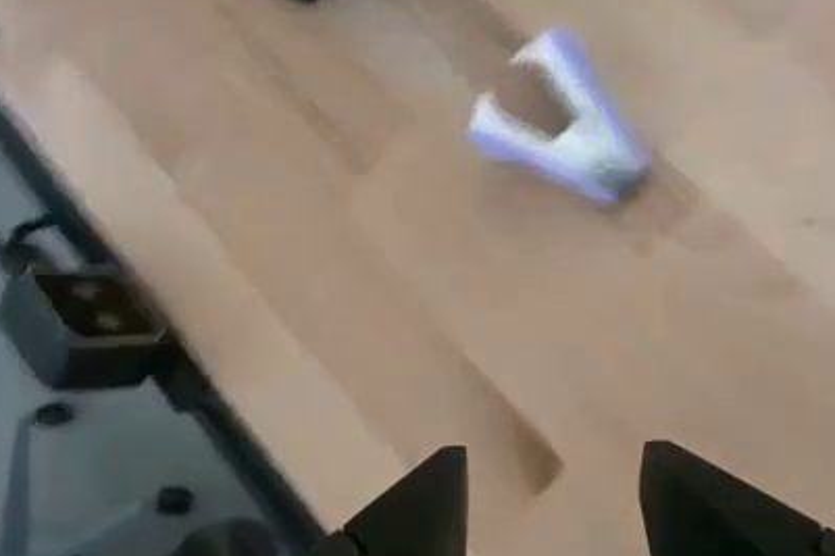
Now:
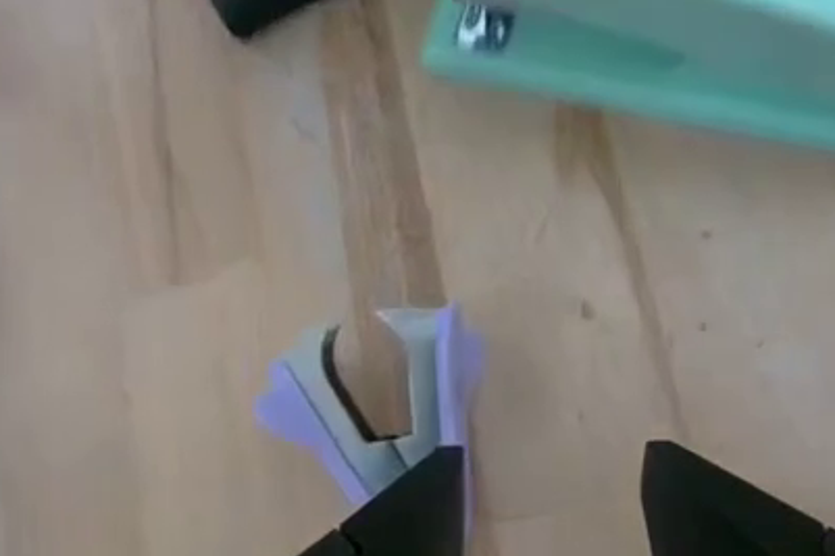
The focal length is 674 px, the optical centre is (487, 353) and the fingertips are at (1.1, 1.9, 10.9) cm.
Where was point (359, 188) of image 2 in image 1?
[445, 31]
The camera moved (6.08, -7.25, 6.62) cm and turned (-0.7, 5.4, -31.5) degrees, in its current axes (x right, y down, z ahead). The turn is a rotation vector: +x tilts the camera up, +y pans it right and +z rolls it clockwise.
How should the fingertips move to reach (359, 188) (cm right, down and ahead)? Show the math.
Match in image 1: (445, 31)
Lens distortion: small
With the camera's turn undone = (445, 31) rotated by (0.7, -5.4, 31.5) degrees = (562, 31)
Disparity in x = 562 − 359 = 203 px
Pixels from centre = 562 − 487 = 75 px
Depth = (focal length × move right − pixels from centre × move ahead) ÷ disparity = (674 × 6.08 − 75 × 6.62) ÷ 203 = (4097.92 − 496.5) ÷ 203 = 3601.42 ÷ 203 = 17.7 cm
Right of the camera = (x − centre x) × depth ÷ focal length = (359 − 487) × 17.7 ÷ 674 = -3.4 cm
Down from the camera = (y − centre y) × depth ÷ focal length = (188 − 353) × 17.7 ÷ 674 = -4.3 cm
From the fingertips = (right, down, depth) − fingertips = (-3.4, -4.3, 17.7) − (1.1, 1.9, 10.9) = (-4.5, -6.2, 6.8) cm
Between the fingers? no
